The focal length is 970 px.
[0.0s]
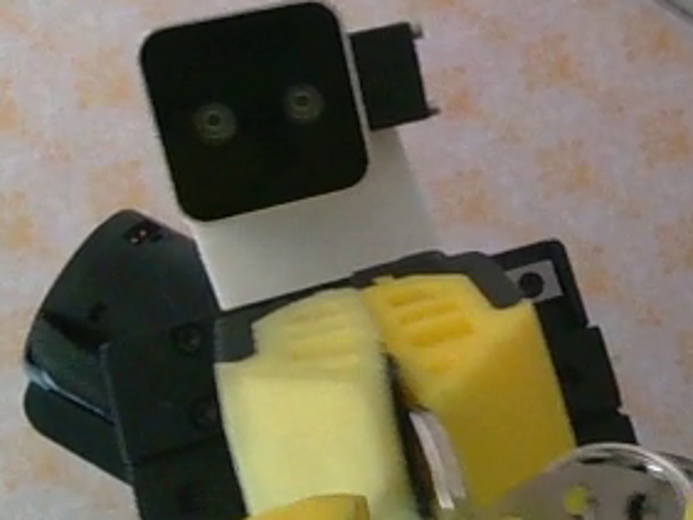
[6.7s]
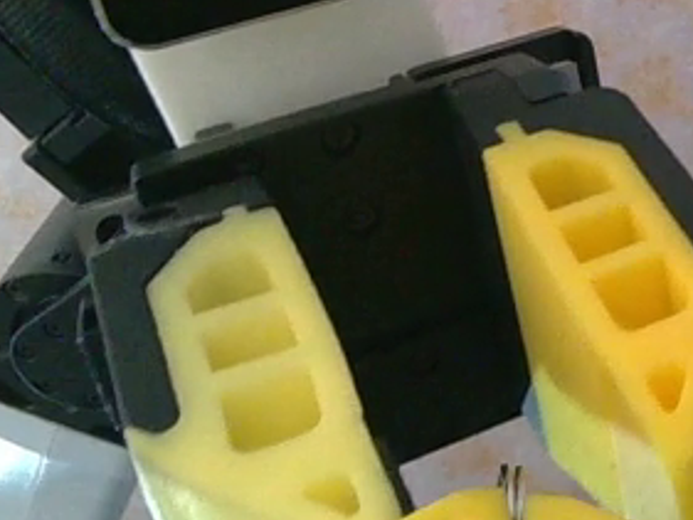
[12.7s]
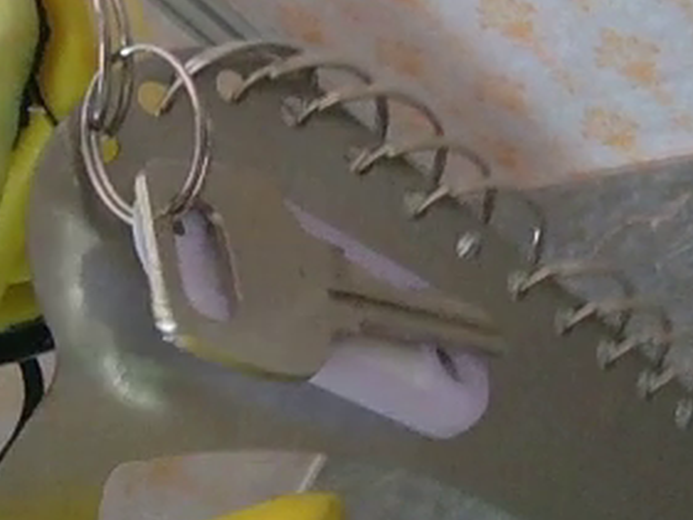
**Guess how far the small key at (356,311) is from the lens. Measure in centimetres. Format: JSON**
{"value_cm": 10.7}

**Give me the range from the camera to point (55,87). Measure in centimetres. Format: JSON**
{"value_cm": 11.3}

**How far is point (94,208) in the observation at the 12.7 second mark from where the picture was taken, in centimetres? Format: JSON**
{"value_cm": 10.9}

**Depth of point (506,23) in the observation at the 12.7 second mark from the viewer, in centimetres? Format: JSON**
{"value_cm": 67.5}

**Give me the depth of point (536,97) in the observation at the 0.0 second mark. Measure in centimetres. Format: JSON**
{"value_cm": 81.3}

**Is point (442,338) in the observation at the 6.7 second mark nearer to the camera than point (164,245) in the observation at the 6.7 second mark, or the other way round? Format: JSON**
{"value": "point (164,245) in the observation at the 6.7 second mark"}

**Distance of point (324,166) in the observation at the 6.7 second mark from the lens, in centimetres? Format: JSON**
{"value_cm": 16.1}

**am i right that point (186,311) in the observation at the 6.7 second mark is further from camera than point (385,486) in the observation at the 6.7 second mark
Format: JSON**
{"value": true}

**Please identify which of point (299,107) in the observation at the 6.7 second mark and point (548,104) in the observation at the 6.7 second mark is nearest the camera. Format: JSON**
{"value": "point (548,104) in the observation at the 6.7 second mark"}

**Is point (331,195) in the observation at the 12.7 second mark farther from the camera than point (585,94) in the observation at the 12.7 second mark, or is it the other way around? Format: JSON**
{"value": "point (585,94) in the observation at the 12.7 second mark"}

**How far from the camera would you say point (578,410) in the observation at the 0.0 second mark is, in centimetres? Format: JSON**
{"value_cm": 20.3}

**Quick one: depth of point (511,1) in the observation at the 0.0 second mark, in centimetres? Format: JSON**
{"value_cm": 81.4}

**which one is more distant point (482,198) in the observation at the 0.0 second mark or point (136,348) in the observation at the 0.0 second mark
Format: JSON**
{"value": "point (482,198) in the observation at the 0.0 second mark"}

